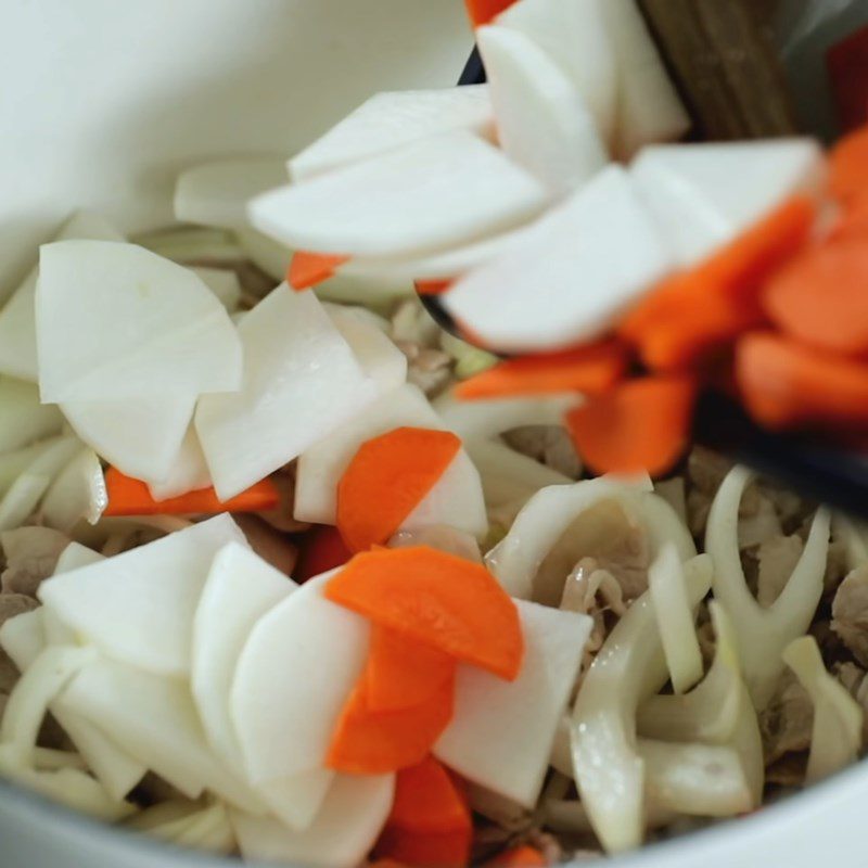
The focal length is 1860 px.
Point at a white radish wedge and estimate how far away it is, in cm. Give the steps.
Pixel: (404, 201)
Opposite edges: (254, 222), (536, 181)
Size in pixels = √((536 − 254)² + (222 − 181)²) = 285 px
Real size ≈ 4.4 cm
Distance from the camera = focal length × real size / size in pixels = 1860 × 4.4 / 285 = 28.7 cm
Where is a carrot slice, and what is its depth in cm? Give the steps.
Pixel: (436, 604)
Opposite edges: (345, 567), (523, 643)
Size in pixels = √((523 − 345)² + (643 − 567)²) = 194 px
Real size ≈ 3.5 cm
Distance from the camera = focal length × real size / size in pixels = 1860 × 3.5 / 194 = 33.6 cm
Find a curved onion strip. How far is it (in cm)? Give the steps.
Pixel: (616, 717)
Opposite edges: (603, 845), (692, 559)
Size in pixels = √((692 − 603)² + (845 − 559)²) = 300 px
Real size ≈ 5.4 cm
Distance from the camera = focal length × real size / size in pixels = 1860 × 5.4 / 300 = 33.5 cm
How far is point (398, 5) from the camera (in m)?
0.398
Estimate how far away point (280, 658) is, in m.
0.329
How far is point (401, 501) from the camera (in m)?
0.367
